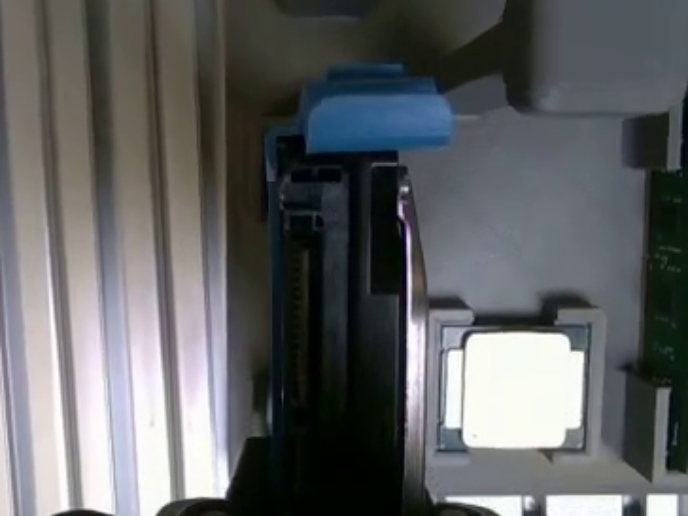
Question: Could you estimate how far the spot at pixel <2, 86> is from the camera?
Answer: 26.9 centimeters

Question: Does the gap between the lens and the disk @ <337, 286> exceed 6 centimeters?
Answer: yes

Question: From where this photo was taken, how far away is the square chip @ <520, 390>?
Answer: 29.1 centimeters

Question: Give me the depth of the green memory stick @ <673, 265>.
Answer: 29.0 centimeters

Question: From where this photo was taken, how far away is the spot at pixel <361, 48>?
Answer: 28.0 centimeters

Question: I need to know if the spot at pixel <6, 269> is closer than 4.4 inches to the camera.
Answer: no

